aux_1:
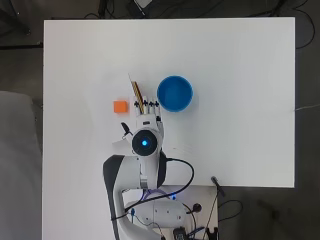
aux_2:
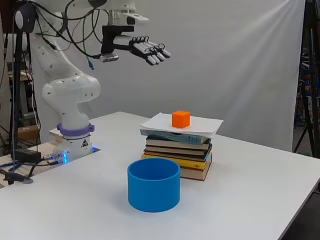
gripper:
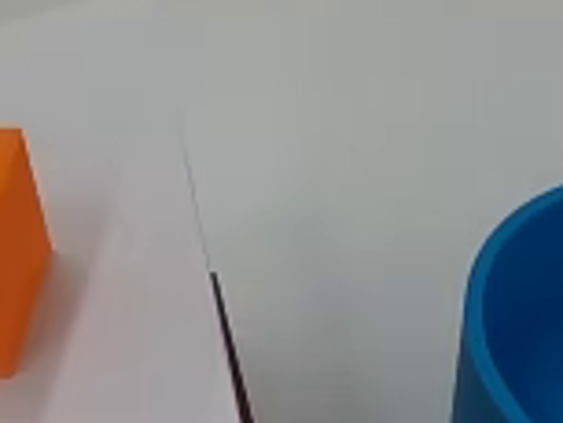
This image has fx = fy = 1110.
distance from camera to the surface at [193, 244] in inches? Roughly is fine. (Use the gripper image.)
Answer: 14
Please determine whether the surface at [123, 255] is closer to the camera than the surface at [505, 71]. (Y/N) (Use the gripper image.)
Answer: Y
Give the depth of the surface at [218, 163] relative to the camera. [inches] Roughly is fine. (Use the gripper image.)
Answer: 24
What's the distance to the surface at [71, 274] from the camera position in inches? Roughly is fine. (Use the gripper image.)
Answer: 13
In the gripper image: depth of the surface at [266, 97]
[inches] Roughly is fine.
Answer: 26
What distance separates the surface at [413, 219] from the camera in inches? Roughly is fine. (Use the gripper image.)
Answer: 23
